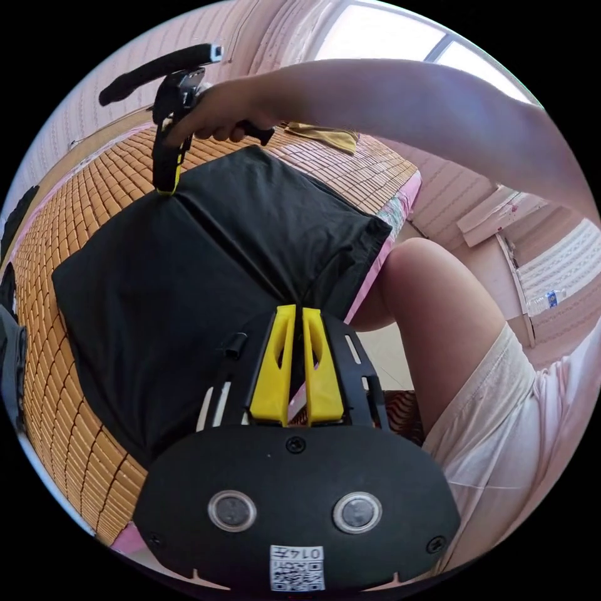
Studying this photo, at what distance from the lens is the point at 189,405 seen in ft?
0.399

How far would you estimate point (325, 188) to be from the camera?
0.926 ft

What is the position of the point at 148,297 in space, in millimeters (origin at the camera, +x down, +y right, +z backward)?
(-9, -155, -137)

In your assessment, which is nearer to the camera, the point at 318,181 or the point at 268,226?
the point at 268,226

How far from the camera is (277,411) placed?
0.060 metres

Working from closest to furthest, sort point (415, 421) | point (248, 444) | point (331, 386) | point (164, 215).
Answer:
point (248, 444) < point (331, 386) < point (164, 215) < point (415, 421)

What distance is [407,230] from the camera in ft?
4.483

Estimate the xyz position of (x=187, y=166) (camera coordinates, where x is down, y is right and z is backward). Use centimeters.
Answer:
(-26.3, -21.7, -22.4)

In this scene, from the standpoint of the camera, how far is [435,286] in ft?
0.737

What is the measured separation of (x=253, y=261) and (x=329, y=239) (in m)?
0.112

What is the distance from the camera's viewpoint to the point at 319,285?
203 mm

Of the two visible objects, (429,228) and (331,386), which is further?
(429,228)

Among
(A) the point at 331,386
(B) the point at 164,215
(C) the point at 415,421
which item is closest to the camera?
(A) the point at 331,386

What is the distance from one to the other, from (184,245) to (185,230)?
0.077 feet

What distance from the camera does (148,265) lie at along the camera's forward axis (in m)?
0.146

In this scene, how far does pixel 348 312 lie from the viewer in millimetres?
215

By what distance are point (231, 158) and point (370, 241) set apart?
305 mm

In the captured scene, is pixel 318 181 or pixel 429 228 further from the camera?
pixel 429 228

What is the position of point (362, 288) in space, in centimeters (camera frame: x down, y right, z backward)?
(-2.9, 9.1, -26.0)

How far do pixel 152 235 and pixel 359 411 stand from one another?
25.9cm

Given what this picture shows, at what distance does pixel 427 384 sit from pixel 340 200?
1.102 ft

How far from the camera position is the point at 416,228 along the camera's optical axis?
1.394 m

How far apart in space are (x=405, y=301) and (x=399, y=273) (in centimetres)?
4.9
